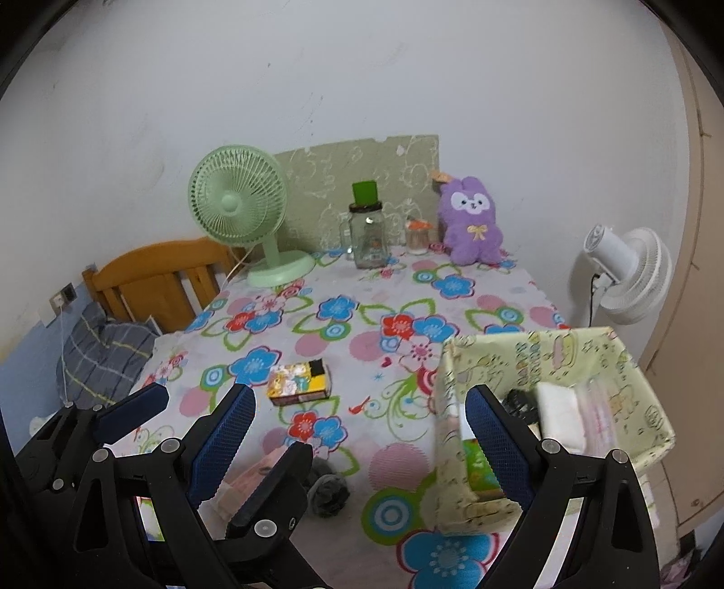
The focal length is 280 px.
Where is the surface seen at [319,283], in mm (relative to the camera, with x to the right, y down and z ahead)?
(-86, -56, 584)

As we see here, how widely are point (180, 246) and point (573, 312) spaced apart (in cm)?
133.0

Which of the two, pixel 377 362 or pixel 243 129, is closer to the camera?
pixel 377 362

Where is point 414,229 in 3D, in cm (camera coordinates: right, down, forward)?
(12.3, -18.2, 60.3)

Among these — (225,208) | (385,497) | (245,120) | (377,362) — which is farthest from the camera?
(245,120)

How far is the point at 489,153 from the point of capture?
0.558 metres

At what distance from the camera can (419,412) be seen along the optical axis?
0.952 ft

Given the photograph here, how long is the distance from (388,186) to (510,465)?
674mm

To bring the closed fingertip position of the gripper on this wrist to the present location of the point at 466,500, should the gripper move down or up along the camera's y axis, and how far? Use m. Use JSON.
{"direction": "down", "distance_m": 0.069}

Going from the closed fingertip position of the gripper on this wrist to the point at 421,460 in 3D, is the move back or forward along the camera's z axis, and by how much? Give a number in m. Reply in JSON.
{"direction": "forward", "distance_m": 0.112}

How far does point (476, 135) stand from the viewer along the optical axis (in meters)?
0.538

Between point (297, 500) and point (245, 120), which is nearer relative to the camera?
point (297, 500)

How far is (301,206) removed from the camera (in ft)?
2.251

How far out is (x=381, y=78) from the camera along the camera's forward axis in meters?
0.486

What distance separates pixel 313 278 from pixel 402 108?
0.460 meters

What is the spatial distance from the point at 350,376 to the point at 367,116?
0.580 m

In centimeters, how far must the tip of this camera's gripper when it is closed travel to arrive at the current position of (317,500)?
13.7

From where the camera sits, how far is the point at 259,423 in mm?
302

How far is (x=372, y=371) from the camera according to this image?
0.355m

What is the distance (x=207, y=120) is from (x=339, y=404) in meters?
0.782

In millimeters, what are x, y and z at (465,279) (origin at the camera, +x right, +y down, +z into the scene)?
(208, -62, 521)

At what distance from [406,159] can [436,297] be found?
0.363m

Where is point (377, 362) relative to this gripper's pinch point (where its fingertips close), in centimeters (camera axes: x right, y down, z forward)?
(2.2, 3.3, 23.7)

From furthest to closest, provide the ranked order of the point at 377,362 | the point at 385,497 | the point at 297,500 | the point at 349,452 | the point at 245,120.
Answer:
the point at 245,120
the point at 377,362
the point at 349,452
the point at 385,497
the point at 297,500

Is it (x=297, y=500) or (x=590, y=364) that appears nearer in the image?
(x=297, y=500)

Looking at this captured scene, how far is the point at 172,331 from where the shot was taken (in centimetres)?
93.5

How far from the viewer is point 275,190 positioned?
0.472 meters
